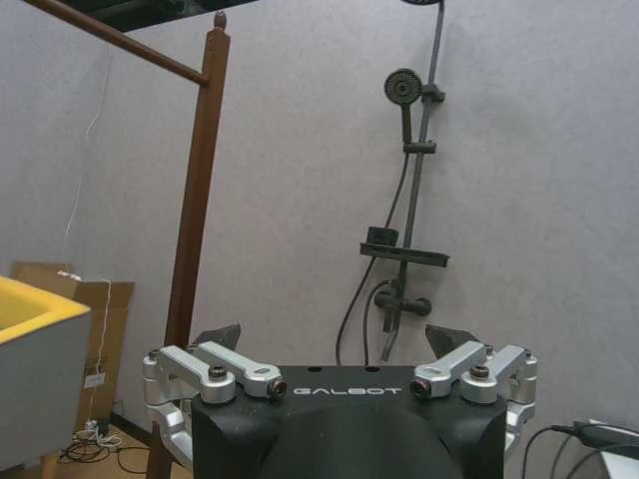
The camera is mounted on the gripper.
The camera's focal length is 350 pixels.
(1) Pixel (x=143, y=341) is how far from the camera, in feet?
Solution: 6.0 ft
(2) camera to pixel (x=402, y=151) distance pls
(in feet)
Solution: 4.1 ft
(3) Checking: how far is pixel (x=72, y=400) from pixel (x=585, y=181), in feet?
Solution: 6.3 ft
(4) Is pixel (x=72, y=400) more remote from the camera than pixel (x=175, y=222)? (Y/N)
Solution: N
